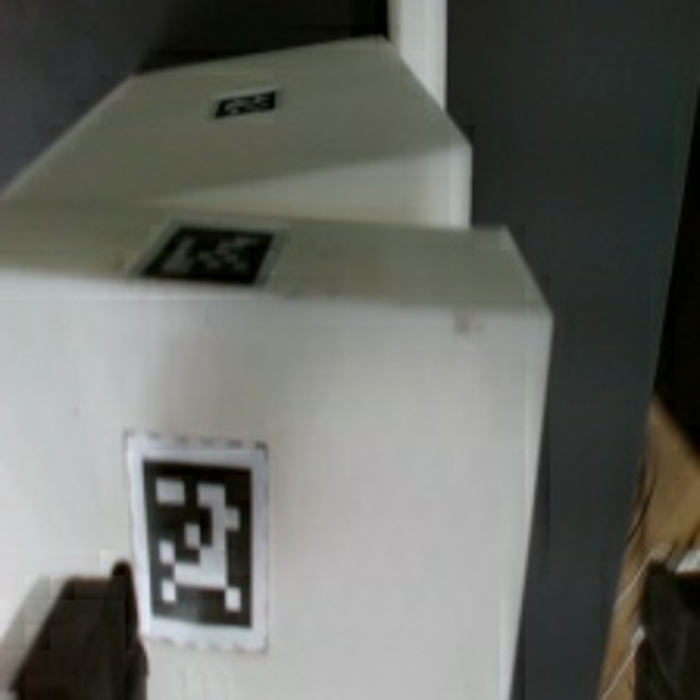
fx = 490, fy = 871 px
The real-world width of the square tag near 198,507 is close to 2.3 centimetres.
